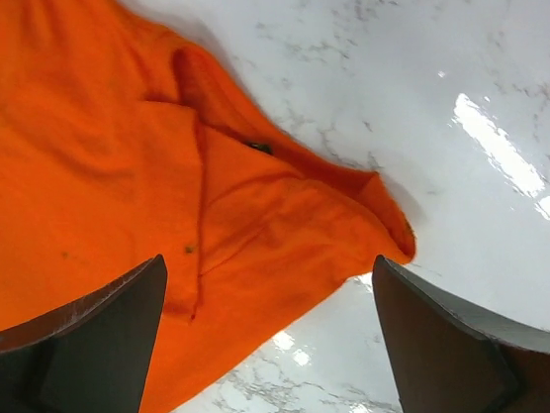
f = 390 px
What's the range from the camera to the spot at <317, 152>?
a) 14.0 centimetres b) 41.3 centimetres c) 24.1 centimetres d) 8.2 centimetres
c)
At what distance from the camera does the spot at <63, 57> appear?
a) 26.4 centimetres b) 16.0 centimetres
a)
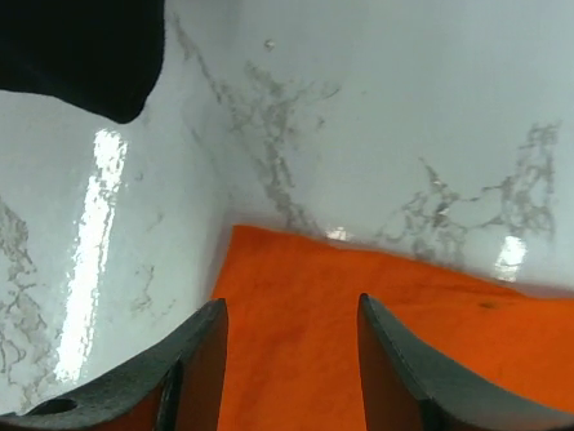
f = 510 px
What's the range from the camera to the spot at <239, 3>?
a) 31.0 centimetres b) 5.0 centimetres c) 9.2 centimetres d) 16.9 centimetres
d)
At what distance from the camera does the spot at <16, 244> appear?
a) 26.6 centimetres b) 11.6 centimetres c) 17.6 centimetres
c)
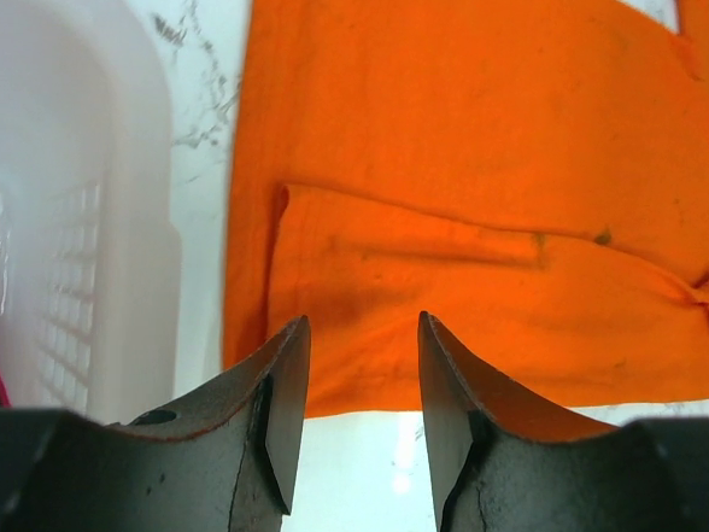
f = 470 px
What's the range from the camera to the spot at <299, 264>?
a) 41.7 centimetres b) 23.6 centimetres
b)
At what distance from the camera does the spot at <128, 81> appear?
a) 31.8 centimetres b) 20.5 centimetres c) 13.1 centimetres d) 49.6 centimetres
b)
